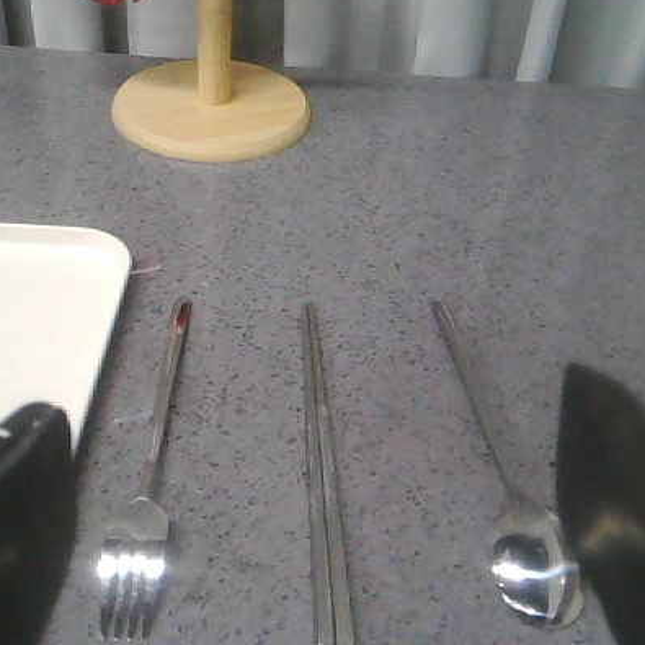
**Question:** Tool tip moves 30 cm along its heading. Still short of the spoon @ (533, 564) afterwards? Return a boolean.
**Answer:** false

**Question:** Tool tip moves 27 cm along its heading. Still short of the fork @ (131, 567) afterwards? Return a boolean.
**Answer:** false

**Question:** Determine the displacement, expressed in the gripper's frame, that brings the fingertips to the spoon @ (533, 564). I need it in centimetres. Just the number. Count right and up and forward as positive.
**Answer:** (+9, -17, +16)

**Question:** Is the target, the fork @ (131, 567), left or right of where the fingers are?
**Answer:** left

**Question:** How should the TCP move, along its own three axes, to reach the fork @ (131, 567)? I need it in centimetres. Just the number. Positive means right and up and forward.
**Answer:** (-7, -16, +15)

